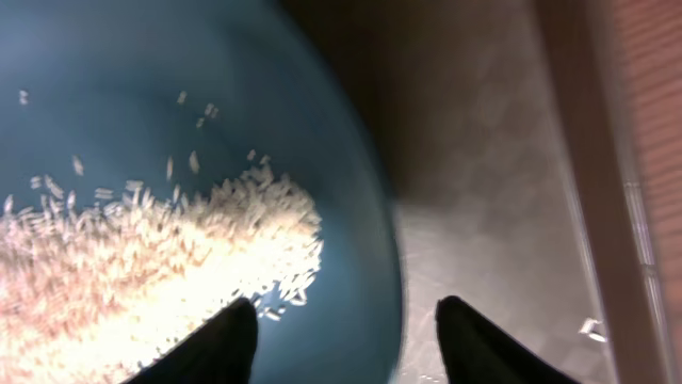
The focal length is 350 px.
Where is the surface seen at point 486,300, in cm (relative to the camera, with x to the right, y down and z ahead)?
(5.8, 4.3, 13.9)

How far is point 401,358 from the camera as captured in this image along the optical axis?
14.6 cm

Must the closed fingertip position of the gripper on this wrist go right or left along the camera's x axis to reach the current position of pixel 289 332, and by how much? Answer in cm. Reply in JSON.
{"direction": "left", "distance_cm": 2.1}

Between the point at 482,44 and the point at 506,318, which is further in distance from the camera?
the point at 506,318

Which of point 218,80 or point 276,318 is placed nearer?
point 218,80

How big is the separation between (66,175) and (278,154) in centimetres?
8.2

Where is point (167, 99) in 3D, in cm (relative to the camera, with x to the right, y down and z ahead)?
(-6.2, -3.3, 12.1)

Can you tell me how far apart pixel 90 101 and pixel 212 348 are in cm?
10.6

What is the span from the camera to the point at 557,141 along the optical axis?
124mm

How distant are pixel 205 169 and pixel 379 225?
67 mm

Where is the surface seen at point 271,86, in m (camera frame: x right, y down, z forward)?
(-0.025, -0.037, 0.119)

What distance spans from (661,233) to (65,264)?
0.232m

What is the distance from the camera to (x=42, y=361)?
14.5 centimetres

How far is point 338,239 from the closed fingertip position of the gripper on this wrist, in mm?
37

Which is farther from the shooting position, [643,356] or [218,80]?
[643,356]

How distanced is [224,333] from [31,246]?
0.378 ft

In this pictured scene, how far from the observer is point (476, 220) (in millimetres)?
132

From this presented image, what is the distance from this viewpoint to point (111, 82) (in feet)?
0.397

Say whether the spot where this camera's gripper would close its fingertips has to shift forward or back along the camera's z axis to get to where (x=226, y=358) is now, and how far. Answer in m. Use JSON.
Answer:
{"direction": "back", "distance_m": 0.019}

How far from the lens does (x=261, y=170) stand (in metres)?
0.125

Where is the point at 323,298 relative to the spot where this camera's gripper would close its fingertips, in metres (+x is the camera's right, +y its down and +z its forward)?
(-0.007, 0.007, 0.039)

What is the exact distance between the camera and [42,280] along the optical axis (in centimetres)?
13.8

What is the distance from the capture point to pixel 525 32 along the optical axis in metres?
0.116

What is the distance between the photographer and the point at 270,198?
0.127m

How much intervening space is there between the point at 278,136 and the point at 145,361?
113mm
